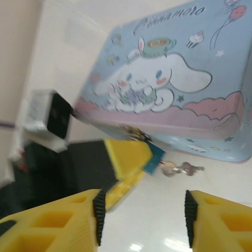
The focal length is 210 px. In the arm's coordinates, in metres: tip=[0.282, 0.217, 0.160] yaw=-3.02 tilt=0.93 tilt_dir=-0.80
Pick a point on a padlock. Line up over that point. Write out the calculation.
Padlock: at (153, 157)
Spot straight below the gripper: (238, 186)
Gap right in the image ≈ -0.046 m
Gap up in the image ≈ 0.026 m
Image right, in the arm's axes = (cos(yaw), sin(yaw)) = (cos(-3.02), sin(-3.02)) = (-0.993, -0.121)
Image up, in the arm's axes = (-sin(yaw), cos(yaw)) = (0.121, -0.993)
Move = gap right × image right + gap up × image up = -0.046 × (-0.993, -0.121) + 0.026 × (0.121, -0.993) = (0.049, -0.020) m
New position = tip + move = (0.282, 0.217) + (0.049, -0.020) = (0.331, 0.197) m
Distance to move = √(0.049² + (-0.020)²) = 0.053 m
Lined up to begin with (within 0.02 m)? 0.053 ≥ 0.02, so no
